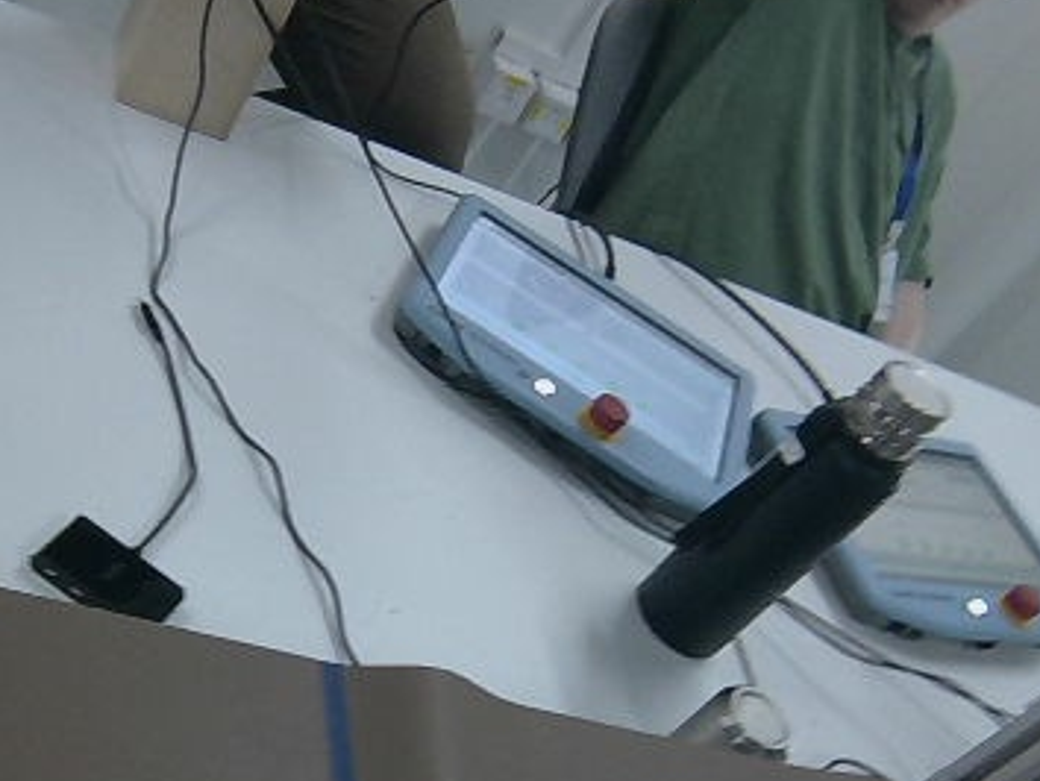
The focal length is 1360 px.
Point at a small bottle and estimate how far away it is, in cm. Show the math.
Pixel: (829, 474)
Endpoints: (655, 631), (929, 383)
Apparent size = √((929 - 655)² + (631 - 383)²) = 370 px
True size ≈ 22.9 cm
Distance from the camera = focal length × true size / apparent size = 1360 × 22.9 / 370 = 84.2 cm
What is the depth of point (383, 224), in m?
1.085
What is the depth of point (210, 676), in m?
0.566
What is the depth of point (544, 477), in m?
0.972
